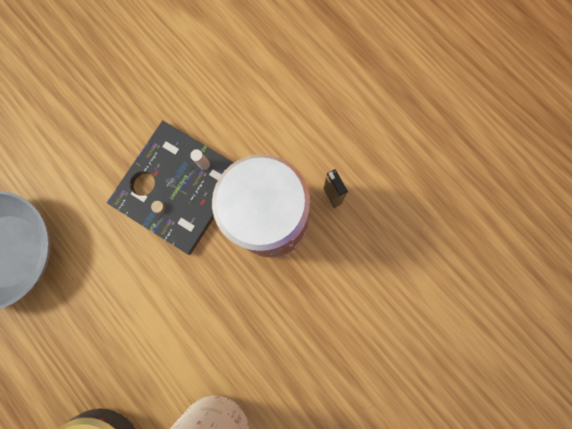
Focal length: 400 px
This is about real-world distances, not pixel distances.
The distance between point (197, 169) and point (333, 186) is 14.6 cm.
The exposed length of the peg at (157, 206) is 0.8 cm.
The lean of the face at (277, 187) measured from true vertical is 90 deg.
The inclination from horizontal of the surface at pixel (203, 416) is 90 deg.
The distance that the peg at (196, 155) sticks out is 3.3 cm.
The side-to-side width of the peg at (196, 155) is 1.1 cm.
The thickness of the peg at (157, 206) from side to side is 1.2 cm.
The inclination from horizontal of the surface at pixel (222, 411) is 90 deg.
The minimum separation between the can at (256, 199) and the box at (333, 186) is 2.4 cm.
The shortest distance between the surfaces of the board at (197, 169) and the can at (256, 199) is 1.5 cm.
